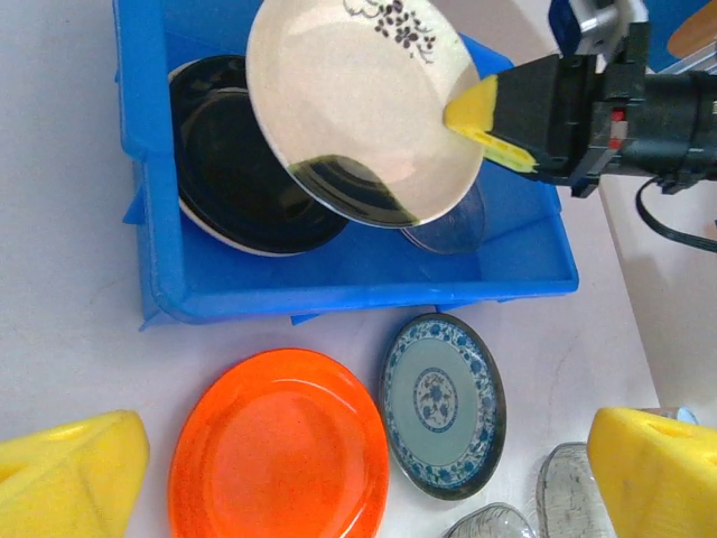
How far off is the orange plate at x=280, y=448 from point x=459, y=146? Tell me briefly.
Best guess: 0.223m.
Am I right that the blue-white plate at x=443, y=404 is closer to the camera than the orange plate at x=280, y=448, or not?
No.
Looking at this photo, would you say point x=477, y=408 is nearer to the camera than point x=298, y=114?
No.
Point x=459, y=146 nearer to the lens than point x=595, y=200?
Yes.
does point x=364, y=35 sit closer to the lens than point x=473, y=374 does
Yes.
How far into the scene is point x=418, y=481, counting from the camera? Tell me briefly.
Roughly 0.330m from the viewpoint.
